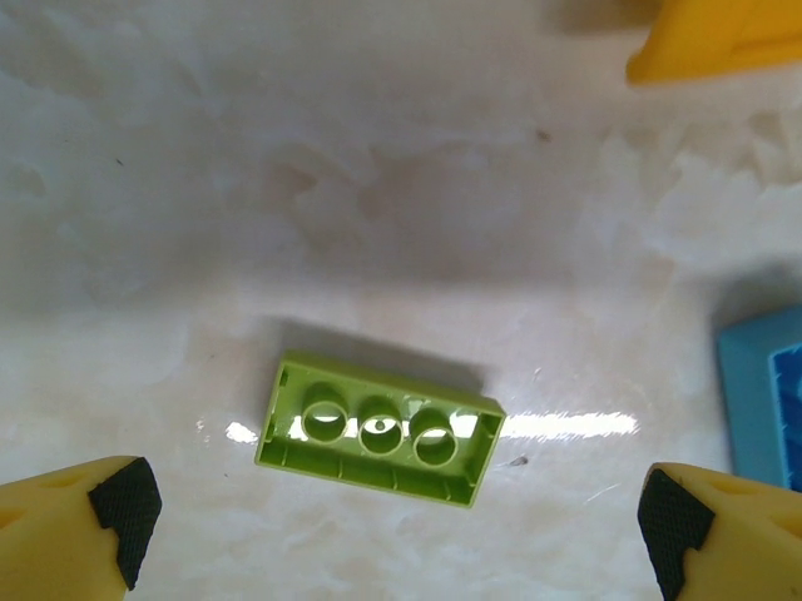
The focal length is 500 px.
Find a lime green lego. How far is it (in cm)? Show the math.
Position in the image: (352, 425)
Endpoints: (271, 406), (488, 458)
Size in pixels = √((488 − 271)² + (458 − 406)²) = 223 px
Actual size ≈ 6.3 cm
Distance from the camera = focal length × actual size / size in pixels = 500 × 6.3 / 223 = 14.1 cm
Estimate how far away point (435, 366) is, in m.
0.146
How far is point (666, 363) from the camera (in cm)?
15.3
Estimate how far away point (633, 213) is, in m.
0.140
